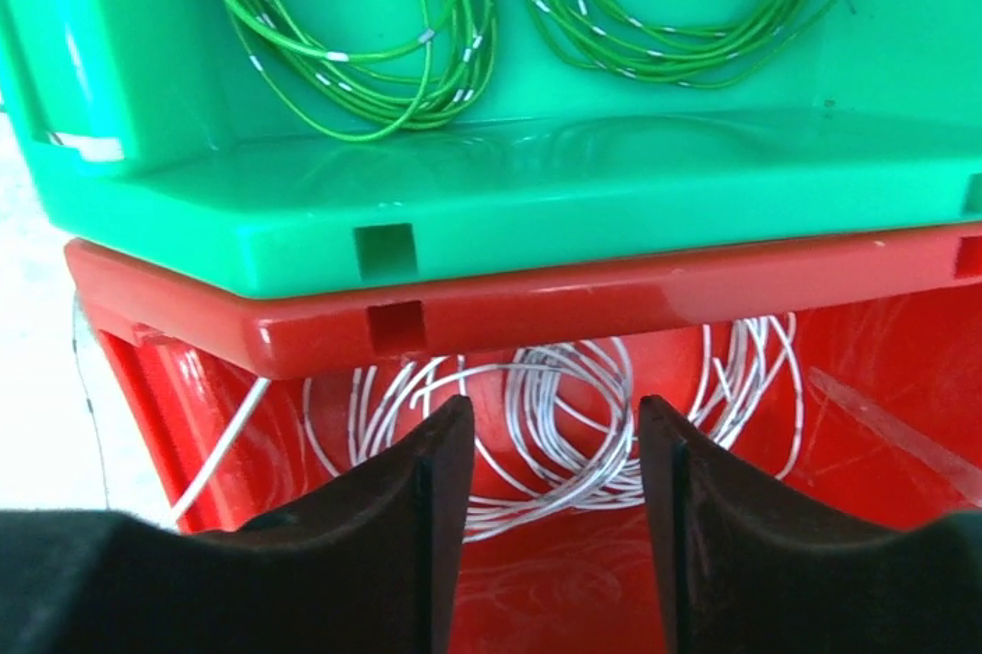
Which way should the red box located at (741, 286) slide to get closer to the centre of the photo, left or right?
left
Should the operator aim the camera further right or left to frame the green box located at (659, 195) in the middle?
right
